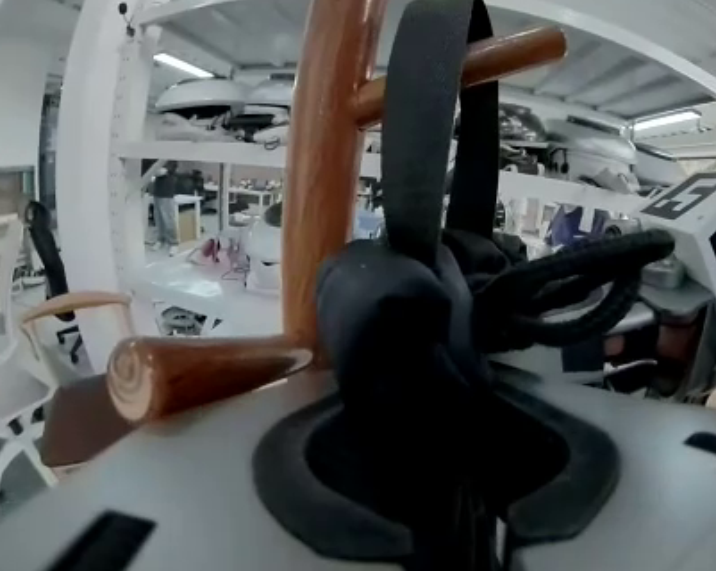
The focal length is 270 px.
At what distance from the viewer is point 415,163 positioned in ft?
0.257

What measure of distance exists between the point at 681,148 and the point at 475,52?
178.73 inches

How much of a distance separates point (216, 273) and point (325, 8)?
102.4 centimetres

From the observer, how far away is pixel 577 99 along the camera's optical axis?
74.7cm

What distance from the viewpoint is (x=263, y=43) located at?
2.623ft

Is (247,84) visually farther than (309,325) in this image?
Yes

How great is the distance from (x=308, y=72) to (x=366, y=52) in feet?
0.090

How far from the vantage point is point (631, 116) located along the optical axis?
0.698 m

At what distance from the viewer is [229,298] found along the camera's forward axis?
0.824 metres

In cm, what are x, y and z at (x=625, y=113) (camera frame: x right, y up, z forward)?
(122.4, 77.8, 68.8)

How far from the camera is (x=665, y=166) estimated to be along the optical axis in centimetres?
46.2

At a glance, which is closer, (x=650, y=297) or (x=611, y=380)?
(x=650, y=297)

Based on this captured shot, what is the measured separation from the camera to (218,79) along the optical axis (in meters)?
0.749

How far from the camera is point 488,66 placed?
0.078 meters

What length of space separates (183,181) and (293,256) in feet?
17.966

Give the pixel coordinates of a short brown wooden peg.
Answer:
[516, 54]

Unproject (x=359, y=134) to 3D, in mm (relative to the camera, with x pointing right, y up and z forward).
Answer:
(-2, 64, 106)

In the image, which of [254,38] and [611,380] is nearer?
[611,380]
